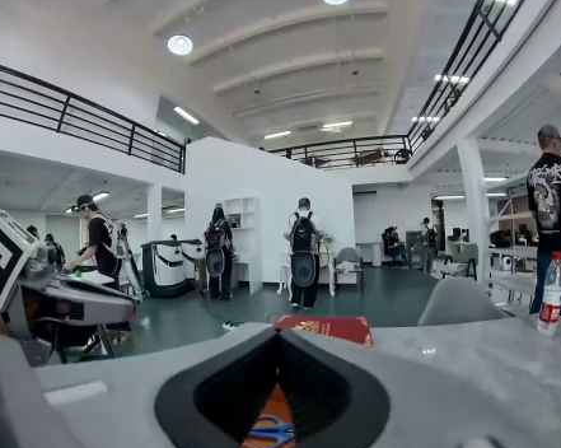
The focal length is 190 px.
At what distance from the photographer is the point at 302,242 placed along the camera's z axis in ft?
8.445

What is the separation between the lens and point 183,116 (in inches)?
240.75

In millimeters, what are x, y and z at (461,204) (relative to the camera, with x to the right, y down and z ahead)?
(7392, -916, 6145)

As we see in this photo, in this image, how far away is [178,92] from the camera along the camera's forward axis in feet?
15.615

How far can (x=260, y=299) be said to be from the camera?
2997 mm

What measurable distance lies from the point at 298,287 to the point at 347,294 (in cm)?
99.6

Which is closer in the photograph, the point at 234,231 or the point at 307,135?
the point at 234,231

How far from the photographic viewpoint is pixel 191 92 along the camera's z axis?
16.929ft

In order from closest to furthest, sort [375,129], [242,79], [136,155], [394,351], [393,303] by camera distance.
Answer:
1. [394,351]
2. [393,303]
3. [136,155]
4. [242,79]
5. [375,129]

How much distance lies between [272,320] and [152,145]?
5.058 metres

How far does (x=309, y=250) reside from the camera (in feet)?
8.346

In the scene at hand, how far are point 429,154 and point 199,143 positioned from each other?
5.279 m

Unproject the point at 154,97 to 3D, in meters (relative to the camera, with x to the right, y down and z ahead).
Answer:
(-3.313, -3.389, 4.084)

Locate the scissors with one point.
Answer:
[269,429]

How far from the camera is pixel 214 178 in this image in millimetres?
4314

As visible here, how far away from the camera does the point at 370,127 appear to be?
7.491m

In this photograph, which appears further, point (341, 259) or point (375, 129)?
point (375, 129)

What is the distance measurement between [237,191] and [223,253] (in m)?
1.532
